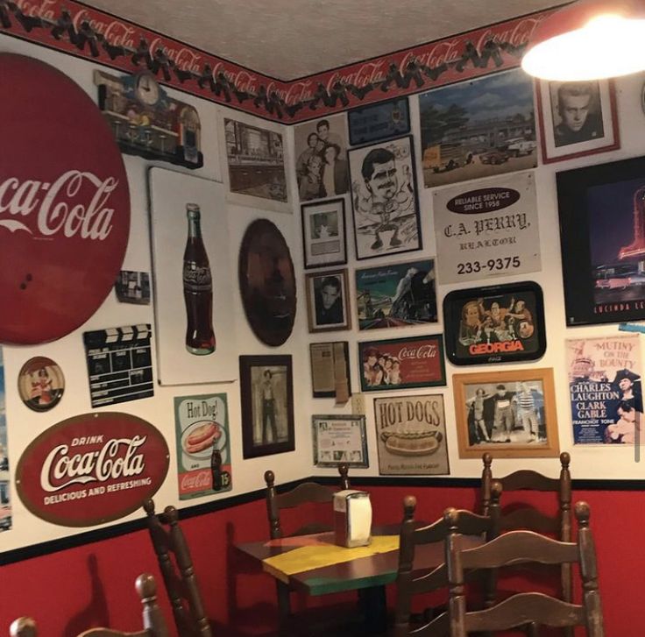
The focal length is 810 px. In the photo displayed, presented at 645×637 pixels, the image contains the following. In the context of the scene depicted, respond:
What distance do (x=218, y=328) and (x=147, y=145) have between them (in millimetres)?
813

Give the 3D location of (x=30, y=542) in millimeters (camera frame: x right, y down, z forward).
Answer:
(-953, 732, 2639)

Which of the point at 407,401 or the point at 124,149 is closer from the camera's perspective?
the point at 124,149

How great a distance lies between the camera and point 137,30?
10.4 feet

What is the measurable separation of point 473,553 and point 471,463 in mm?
1437

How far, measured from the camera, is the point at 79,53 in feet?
9.71

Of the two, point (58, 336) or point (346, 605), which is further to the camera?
point (346, 605)

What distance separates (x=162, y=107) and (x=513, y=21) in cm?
150

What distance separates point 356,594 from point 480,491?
0.82m

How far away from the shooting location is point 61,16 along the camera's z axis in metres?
2.89

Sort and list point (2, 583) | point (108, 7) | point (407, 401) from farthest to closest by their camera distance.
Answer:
point (407, 401), point (108, 7), point (2, 583)

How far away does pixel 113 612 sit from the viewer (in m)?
2.88

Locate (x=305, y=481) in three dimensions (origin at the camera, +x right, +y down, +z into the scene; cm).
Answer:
(-8, 78, 390)

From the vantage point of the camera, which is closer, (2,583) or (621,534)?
(2,583)

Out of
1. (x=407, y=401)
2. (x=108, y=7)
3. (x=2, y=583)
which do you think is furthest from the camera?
(x=407, y=401)

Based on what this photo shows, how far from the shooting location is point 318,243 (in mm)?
3953

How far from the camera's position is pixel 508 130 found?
3451mm

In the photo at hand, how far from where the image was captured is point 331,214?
12.8 feet

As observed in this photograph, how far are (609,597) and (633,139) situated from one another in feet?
5.94

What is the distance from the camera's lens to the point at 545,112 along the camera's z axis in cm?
337

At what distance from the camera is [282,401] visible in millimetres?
3811

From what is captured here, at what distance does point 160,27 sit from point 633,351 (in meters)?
2.26

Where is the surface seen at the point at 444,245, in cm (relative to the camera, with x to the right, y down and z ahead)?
(54, -32, 360)
